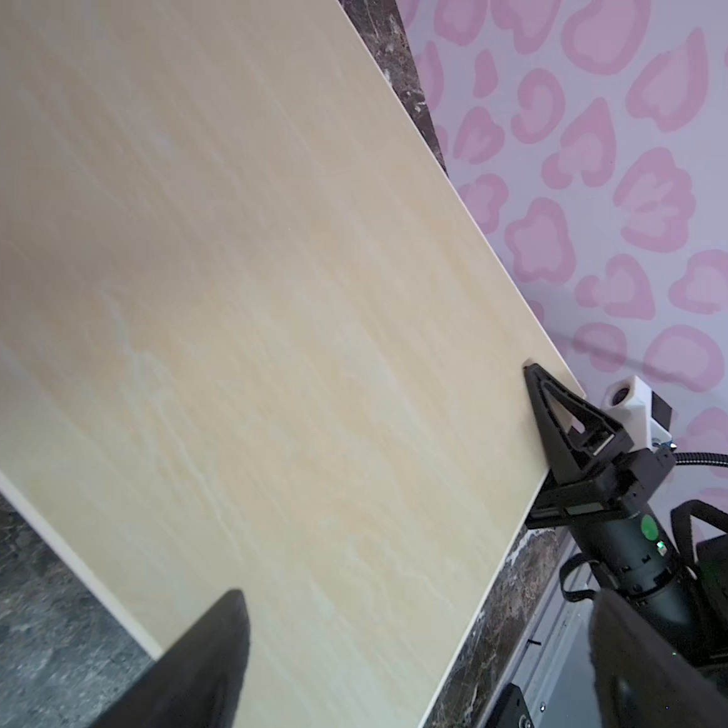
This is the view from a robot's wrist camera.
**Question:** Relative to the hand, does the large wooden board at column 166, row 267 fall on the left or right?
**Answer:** Left.

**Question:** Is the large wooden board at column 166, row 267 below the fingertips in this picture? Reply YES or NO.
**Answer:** NO.

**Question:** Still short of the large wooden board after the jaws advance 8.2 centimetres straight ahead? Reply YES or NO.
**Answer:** YES.

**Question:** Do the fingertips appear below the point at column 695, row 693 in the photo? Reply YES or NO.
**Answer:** NO.

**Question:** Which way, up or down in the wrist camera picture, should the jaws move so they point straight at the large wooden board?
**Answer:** Up.

